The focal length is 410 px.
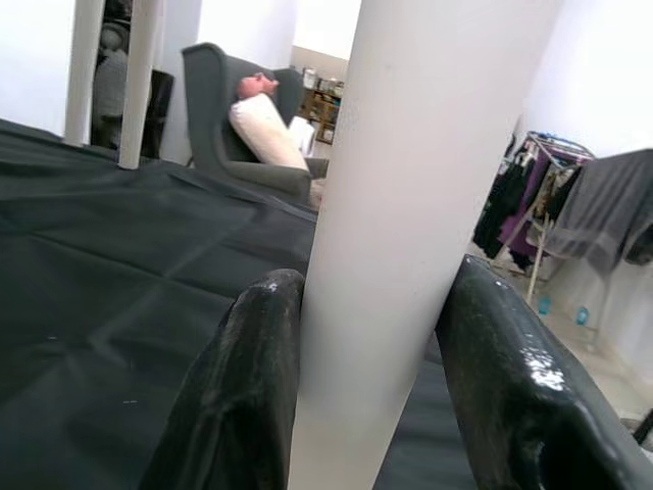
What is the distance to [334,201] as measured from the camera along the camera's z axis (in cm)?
7.9

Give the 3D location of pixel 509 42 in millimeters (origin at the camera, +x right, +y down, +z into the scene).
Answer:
(29, -31, 66)

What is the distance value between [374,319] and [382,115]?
0.038 m

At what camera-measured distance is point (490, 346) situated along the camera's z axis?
0.067m

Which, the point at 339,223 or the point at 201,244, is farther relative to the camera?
the point at 201,244

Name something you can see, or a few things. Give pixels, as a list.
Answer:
- clothes rack (572, 215)

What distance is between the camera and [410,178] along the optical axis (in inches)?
2.79

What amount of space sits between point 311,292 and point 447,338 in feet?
0.096

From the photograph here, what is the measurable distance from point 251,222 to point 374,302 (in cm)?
51.4

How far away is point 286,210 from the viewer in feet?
2.214

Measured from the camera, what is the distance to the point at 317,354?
0.088m

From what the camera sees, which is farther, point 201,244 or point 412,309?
point 201,244

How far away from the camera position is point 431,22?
6.5cm

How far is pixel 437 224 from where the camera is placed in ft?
0.241

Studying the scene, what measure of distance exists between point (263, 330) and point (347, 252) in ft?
0.068

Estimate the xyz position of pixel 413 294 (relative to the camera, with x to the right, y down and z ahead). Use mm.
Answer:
(17, 11, 79)

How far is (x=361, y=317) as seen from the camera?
0.081 m

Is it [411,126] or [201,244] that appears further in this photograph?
[201,244]
